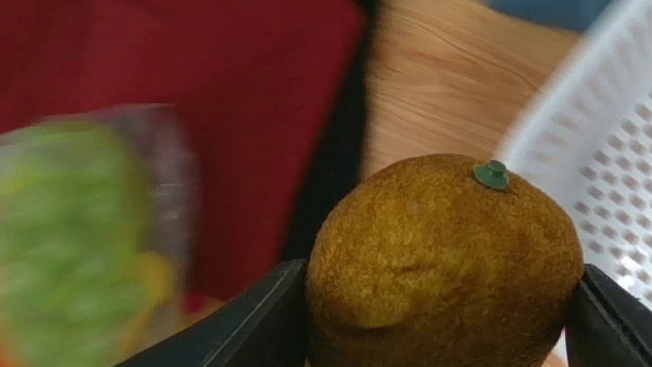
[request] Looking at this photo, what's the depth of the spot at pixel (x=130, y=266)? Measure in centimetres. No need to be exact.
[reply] 32 centimetres.
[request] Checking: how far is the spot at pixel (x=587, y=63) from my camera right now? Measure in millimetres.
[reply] 311 millimetres.
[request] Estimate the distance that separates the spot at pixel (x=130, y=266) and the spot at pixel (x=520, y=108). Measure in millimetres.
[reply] 246 millimetres.
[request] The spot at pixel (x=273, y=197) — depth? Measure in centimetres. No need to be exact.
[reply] 43 centimetres.
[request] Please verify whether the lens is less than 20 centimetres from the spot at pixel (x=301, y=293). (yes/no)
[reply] Yes.
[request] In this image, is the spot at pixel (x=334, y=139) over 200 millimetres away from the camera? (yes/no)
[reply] Yes.
